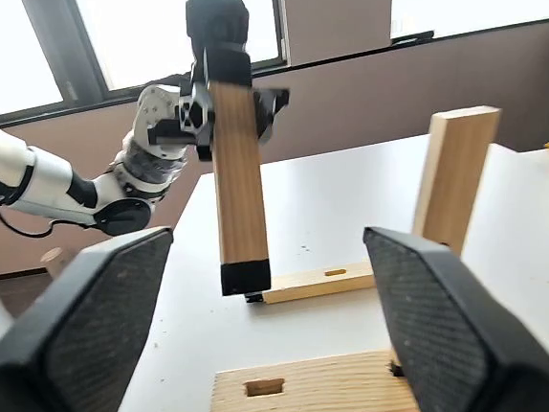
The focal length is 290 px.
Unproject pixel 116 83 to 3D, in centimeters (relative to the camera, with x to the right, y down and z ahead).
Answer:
(-81.4, -62.7, 152.8)

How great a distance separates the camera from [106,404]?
0.07 meters

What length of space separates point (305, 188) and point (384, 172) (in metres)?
0.19

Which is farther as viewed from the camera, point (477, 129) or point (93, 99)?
point (93, 99)

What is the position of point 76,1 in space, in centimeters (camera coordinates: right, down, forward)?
(-91.6, -94.9, 137.4)

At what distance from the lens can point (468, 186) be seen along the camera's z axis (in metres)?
0.20

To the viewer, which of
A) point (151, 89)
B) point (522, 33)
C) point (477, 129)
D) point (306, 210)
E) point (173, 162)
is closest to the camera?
point (477, 129)

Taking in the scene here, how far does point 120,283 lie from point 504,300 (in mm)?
406

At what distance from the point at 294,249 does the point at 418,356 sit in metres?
0.41

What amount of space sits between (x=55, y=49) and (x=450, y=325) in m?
1.90

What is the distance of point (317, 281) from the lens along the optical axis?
1.239 feet

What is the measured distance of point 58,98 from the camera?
1.54 m

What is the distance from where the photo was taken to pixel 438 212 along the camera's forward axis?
0.21 metres

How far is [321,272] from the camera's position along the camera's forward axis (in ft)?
1.28

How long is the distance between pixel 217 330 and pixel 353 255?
225mm

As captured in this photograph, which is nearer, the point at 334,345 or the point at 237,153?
the point at 237,153

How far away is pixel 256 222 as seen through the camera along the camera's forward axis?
0.15 meters

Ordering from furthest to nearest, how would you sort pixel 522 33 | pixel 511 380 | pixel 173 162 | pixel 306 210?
1. pixel 522 33
2. pixel 306 210
3. pixel 173 162
4. pixel 511 380

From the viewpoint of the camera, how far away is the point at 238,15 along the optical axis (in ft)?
0.63

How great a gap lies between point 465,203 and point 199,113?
0.19m

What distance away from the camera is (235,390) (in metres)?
0.27

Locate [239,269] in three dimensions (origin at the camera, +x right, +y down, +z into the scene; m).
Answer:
(-0.018, 0.033, 0.149)

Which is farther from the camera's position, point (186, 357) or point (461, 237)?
point (186, 357)
